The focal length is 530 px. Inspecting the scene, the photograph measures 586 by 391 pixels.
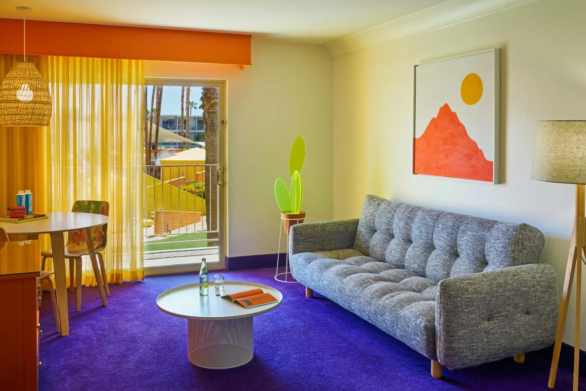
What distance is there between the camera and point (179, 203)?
18.9 ft

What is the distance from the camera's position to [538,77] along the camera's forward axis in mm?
3387

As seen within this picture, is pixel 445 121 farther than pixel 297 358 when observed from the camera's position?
Yes

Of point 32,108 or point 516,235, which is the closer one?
point 516,235

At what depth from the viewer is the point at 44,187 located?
16.1 feet

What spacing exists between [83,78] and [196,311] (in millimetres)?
2934

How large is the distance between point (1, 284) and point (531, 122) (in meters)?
3.21

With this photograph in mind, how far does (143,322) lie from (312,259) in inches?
57.7

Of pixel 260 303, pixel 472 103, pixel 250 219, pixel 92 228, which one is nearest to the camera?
pixel 260 303

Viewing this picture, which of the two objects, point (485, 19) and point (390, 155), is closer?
point (485, 19)

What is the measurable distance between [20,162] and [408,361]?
3791 mm

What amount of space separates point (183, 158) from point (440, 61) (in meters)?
2.83

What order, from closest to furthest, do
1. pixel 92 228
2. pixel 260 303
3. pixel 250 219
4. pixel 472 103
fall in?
pixel 260 303 < pixel 472 103 < pixel 92 228 < pixel 250 219

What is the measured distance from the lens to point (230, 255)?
5.68 meters

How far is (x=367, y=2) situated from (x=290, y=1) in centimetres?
59

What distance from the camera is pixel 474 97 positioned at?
3.88 metres

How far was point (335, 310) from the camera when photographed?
14.3 feet

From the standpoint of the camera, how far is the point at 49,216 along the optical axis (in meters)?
4.38

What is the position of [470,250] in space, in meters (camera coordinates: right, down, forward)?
(1.21, 0.38, 3.58)

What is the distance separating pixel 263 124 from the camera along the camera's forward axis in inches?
225

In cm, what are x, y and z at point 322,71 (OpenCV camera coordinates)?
(33, -140, 593)

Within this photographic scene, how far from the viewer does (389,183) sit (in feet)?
16.5

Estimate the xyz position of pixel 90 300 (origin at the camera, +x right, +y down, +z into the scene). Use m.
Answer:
(-1.80, 0.93, 4.67)
